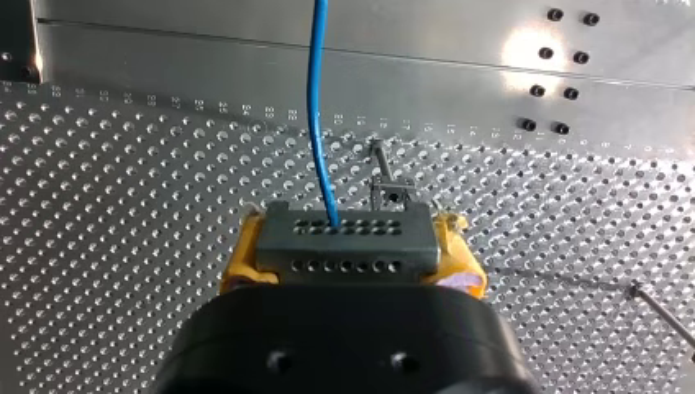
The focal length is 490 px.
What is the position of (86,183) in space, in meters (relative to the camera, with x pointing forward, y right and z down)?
(0.473, -0.251, -0.026)

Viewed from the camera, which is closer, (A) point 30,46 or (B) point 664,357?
(A) point 30,46

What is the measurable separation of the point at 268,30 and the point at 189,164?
0.478 feet

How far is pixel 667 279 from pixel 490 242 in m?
0.191

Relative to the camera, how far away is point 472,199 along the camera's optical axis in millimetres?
480

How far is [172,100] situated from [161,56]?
38mm

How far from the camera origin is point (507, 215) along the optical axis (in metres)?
0.487

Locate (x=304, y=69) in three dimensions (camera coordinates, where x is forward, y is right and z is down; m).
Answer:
(0.436, -0.040, -0.124)

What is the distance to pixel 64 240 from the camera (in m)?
0.495

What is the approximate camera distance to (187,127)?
454 mm

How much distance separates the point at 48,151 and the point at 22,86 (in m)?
0.061

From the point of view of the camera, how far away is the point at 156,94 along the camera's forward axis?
1.451 feet

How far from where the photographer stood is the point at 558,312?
1.730 feet

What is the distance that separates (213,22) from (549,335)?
0.461 metres

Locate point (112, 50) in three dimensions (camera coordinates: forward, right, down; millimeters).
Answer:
(428, -205, -139)

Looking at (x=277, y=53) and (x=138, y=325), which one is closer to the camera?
(x=277, y=53)

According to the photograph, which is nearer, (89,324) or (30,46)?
(30,46)

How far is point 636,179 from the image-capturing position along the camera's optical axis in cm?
47.2

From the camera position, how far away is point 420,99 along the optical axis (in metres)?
0.446

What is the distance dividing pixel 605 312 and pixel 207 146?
0.443 m

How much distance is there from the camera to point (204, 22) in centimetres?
42.1
